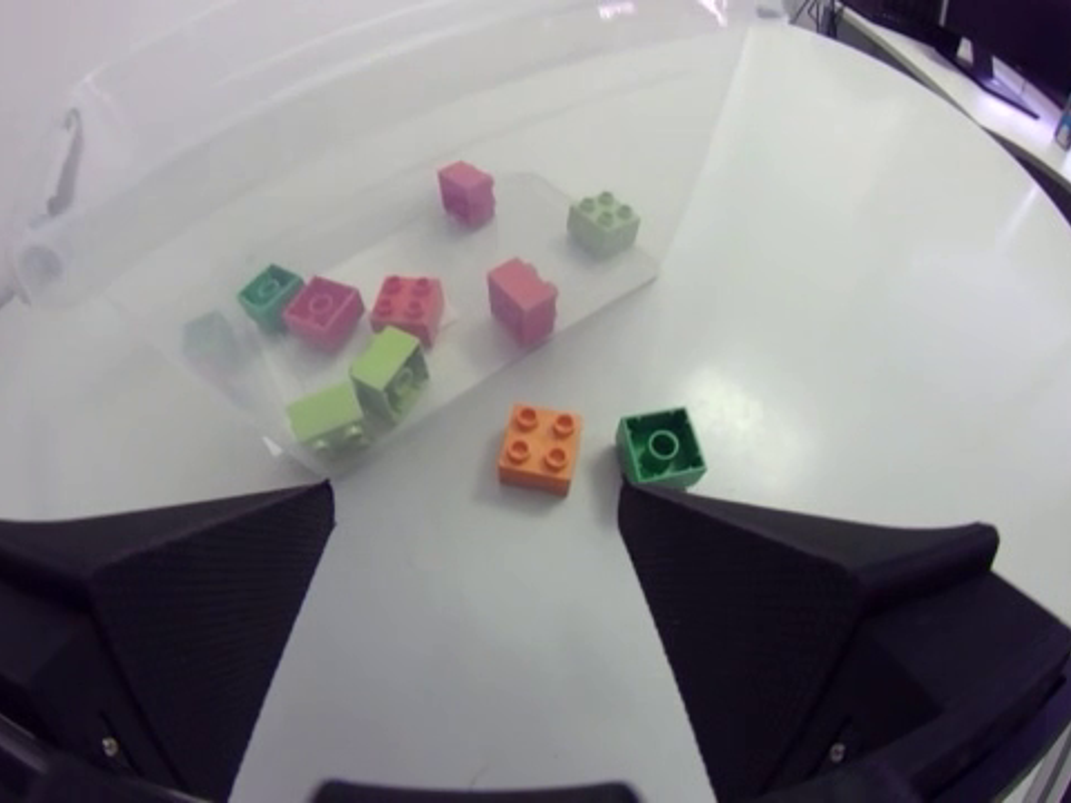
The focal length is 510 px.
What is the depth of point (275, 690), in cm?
17.3
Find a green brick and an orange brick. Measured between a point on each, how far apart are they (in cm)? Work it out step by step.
Green brick: pixel (661, 449), depth ≈ 21.0 cm
Orange brick: pixel (541, 444), depth ≈ 21.0 cm
Difference in the image plane ≈ 5.4 cm
Depth difference = 21.0 - 21.0 = 0.0 cm
Straight-line distance = √(difference in the image plane² + depth difference²) = √(5.4² + 0.0²) = 5.4 cm
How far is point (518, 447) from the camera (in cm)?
21.0
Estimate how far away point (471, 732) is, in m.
0.161
